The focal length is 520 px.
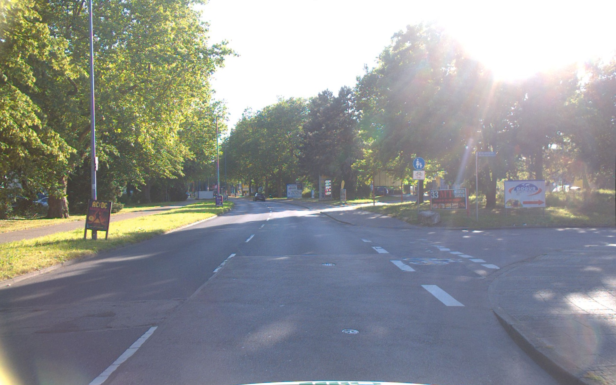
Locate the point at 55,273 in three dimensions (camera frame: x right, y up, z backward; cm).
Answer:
(-544, -170, -1096)

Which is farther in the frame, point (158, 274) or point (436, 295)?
point (158, 274)

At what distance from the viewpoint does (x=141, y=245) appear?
16.8 metres

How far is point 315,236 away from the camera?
59.0 feet

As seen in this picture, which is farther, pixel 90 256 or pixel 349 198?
pixel 349 198

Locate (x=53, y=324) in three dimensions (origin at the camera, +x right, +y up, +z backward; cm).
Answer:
(-316, -157, -630)

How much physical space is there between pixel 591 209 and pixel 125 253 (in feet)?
77.0

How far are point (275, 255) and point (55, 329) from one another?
714 cm

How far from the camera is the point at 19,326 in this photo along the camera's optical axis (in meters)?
6.24

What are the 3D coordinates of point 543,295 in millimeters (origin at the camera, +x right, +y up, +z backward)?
(3323, -1451, -7460)

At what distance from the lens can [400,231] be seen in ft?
66.8

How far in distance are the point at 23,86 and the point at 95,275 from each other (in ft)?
39.9

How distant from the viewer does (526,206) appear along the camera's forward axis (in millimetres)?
24614

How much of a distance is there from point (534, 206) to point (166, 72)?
20643 mm

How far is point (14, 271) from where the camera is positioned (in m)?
10.4

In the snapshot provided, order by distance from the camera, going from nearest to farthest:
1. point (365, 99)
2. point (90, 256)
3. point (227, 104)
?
point (90, 256) → point (365, 99) → point (227, 104)

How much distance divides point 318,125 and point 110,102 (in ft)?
176

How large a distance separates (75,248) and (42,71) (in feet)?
33.3

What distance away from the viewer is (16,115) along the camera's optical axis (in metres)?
18.2

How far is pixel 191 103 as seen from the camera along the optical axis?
115 feet

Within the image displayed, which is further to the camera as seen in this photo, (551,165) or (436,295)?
(551,165)

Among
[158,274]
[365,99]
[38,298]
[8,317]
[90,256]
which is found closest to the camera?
[8,317]

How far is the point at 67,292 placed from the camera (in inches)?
342
